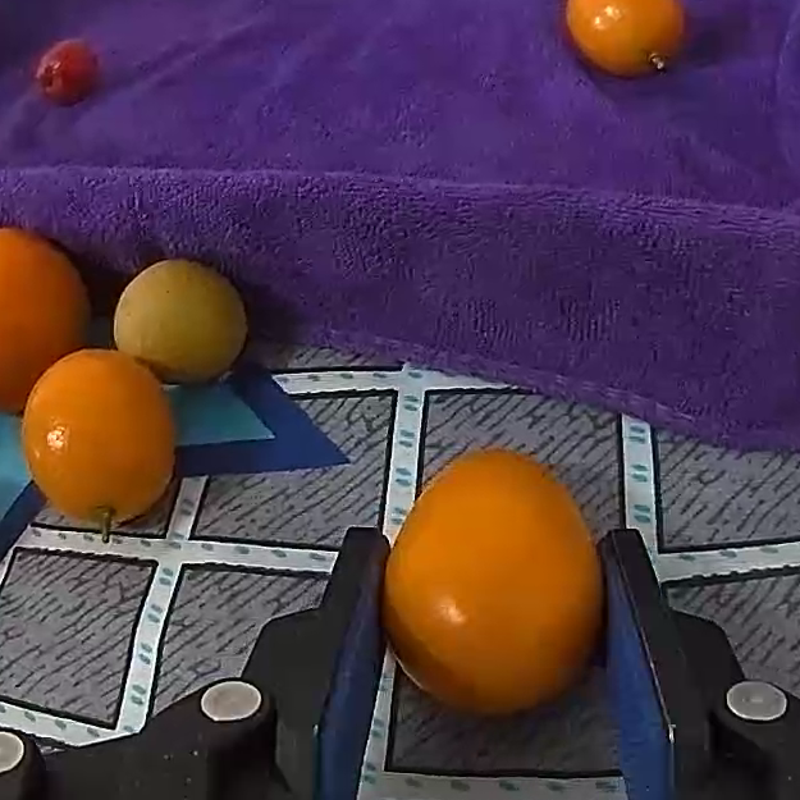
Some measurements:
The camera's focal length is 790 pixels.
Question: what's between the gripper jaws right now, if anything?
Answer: A round orange fruit.

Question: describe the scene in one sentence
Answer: A black gripper with blue pads is around an orange fruit on a patterned grey cloth, with more round fruits nearby and on a purple towel behind.

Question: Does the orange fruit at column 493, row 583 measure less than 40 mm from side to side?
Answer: Yep

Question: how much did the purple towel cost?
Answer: Can't tell from a photo.

